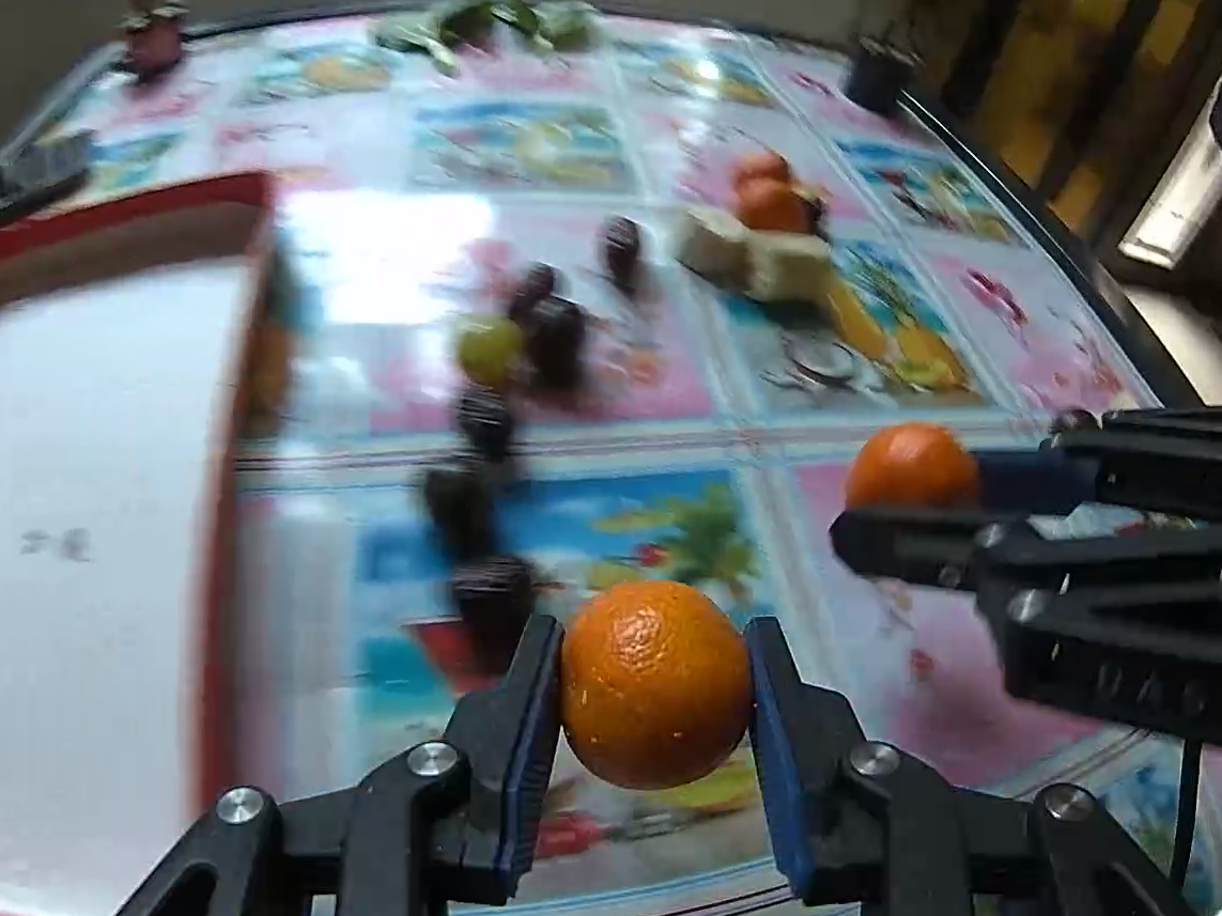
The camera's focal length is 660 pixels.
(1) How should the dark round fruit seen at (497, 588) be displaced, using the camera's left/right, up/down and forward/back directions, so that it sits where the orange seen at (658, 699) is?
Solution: right 4.1 centimetres, down 0.4 centimetres, back 7.0 centimetres
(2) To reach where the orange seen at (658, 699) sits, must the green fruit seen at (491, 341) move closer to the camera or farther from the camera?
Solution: closer
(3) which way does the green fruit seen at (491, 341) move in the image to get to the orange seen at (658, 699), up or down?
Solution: down
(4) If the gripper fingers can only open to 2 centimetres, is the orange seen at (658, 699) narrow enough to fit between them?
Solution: no
